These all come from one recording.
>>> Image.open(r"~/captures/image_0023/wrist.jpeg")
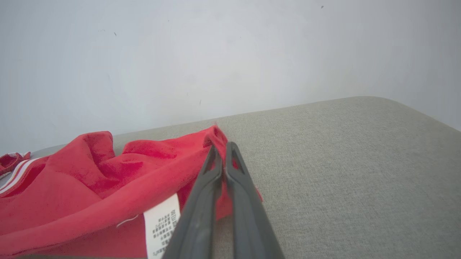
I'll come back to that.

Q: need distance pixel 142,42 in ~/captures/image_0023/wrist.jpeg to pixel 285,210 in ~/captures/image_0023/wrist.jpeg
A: 58.7 cm or so.
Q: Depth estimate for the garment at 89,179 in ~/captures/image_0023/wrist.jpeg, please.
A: Roughly 24.2 cm.
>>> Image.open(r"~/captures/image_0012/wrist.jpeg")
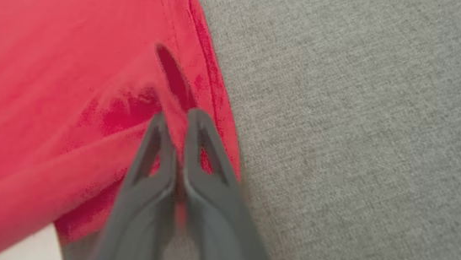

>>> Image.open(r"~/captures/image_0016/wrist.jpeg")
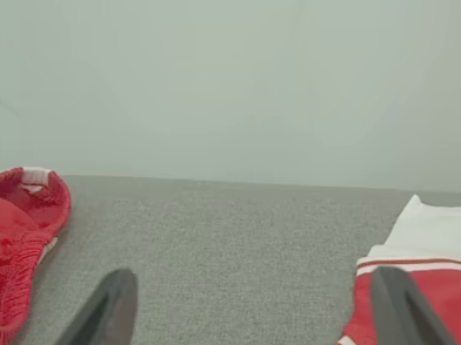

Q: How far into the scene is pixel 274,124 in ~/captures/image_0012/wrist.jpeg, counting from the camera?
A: I'd estimate 16.3 cm.
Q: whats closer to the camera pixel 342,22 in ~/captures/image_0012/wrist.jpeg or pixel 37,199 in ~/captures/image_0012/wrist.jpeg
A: Pixel 37,199 in ~/captures/image_0012/wrist.jpeg is nearer.
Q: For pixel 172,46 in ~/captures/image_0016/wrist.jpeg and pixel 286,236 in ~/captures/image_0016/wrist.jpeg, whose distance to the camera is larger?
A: pixel 172,46 in ~/captures/image_0016/wrist.jpeg
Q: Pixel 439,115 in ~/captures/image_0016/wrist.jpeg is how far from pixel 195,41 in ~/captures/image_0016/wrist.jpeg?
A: Roughly 26.9 cm.
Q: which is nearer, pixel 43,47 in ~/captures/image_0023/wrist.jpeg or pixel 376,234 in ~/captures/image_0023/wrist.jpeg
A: Pixel 376,234 in ~/captures/image_0023/wrist.jpeg, it seems.
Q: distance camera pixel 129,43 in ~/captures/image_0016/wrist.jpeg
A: Somewhere near 62.5 cm.
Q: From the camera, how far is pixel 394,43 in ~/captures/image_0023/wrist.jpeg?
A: The camera is 48.5 cm from pixel 394,43 in ~/captures/image_0023/wrist.jpeg.
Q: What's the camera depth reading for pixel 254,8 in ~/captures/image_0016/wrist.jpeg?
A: About 60.3 cm.
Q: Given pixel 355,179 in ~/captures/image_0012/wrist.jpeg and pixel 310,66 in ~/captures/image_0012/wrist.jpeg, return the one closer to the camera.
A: Pixel 355,179 in ~/captures/image_0012/wrist.jpeg, by the look of it.
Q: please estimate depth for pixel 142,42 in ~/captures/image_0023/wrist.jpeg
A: Around 50.6 cm.
